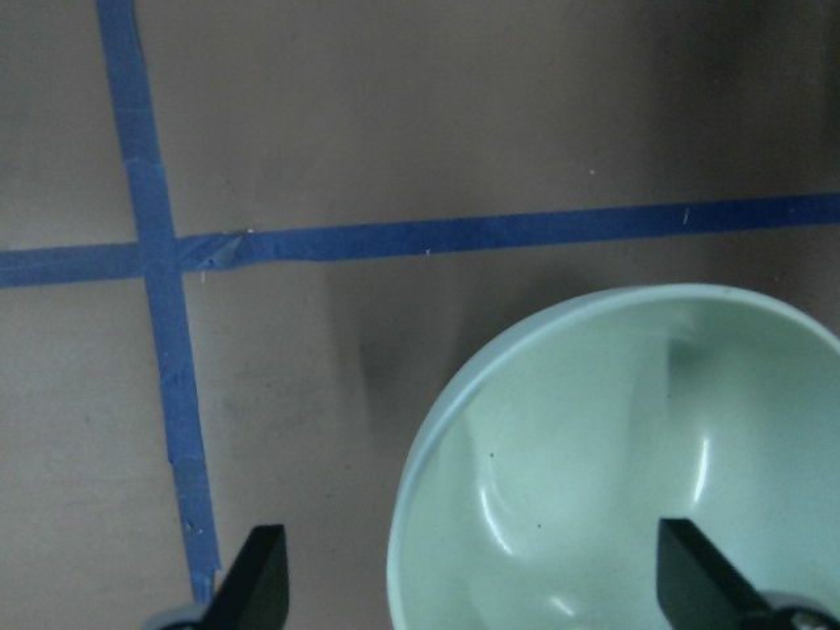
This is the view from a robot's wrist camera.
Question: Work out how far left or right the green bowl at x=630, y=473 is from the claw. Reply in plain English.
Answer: To be in line with the green bowl at x=630, y=473, the fingertips should slide 5.8 cm to the right.

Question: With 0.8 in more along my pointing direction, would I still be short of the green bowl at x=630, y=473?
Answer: Yep

